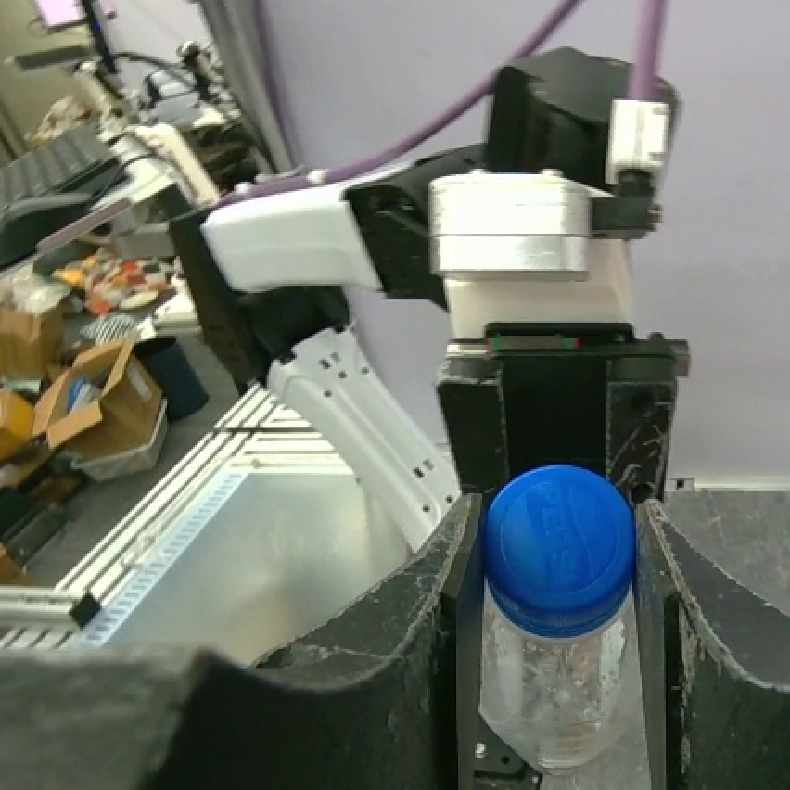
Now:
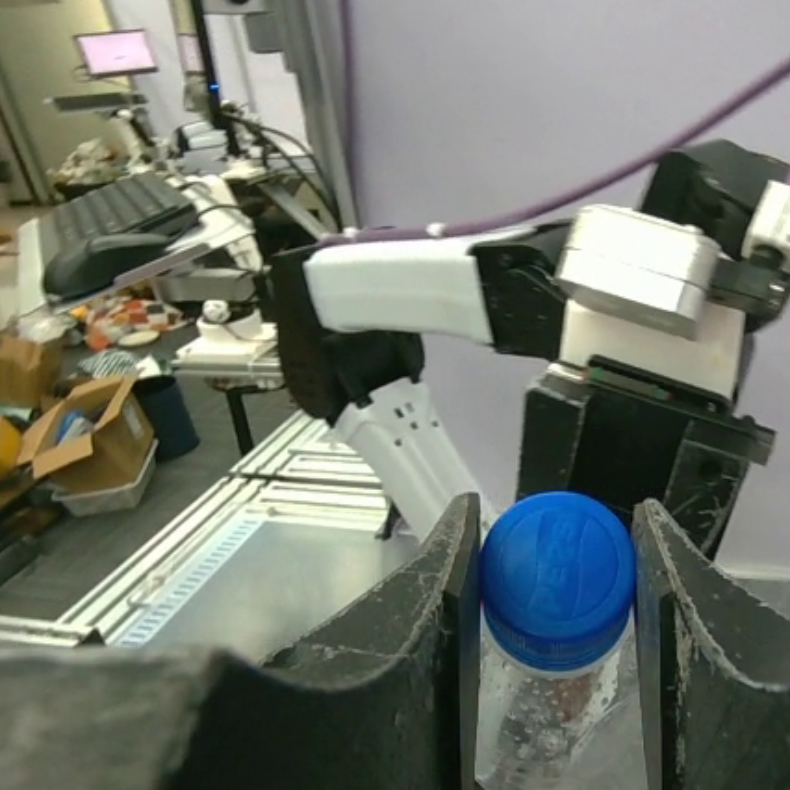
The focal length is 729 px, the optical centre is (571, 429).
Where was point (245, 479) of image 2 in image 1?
[230, 433]
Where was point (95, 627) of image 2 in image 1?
[89, 591]
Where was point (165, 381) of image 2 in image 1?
[165, 341]
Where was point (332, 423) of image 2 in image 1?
[264, 382]
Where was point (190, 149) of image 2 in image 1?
[161, 98]
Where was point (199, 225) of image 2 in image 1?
[125, 179]
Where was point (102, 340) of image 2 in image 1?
[104, 305]
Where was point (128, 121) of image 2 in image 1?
[93, 74]
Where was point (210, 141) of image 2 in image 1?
[180, 88]
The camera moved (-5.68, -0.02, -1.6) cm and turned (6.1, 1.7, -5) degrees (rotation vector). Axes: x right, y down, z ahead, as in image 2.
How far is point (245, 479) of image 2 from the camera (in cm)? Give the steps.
In image 1: (230, 433)
Lens distortion: small
With the camera's turn undone = (230, 433) rotated by (-6.1, -1.7, 5) degrees = (199, 480)
Parallax in x = 199 - 245 = -46 px
Pixels from centre = 199 - 571 = -372 px
Depth = (focal length · move right - pixels from centre · move ahead) / parallax = (729 · (-5.68) - (-372) · (-1.6)) / (-46) = (-4140.72 - 595.2) / (-46) = -4735.92 / (-46) = 103.0 cm
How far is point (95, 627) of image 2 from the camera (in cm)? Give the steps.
In image 1: (89, 591)
Lens distortion: small
With the camera's turn undone = (89, 591) rotated by (-6.1, -1.7, 5) degrees = (27, 633)
Parallax in x = 27 - 95 = -68 px
Pixels from centre = 27 - 571 = -544 px
Depth = (focal length · move right - pixels from centre · move ahead) / parallax = (729 · (-5.68) - (-544) · (-1.6)) / (-68) = (-4140.72 - 870.4) / (-68) = -5011.12 / (-68) = 73.7 cm
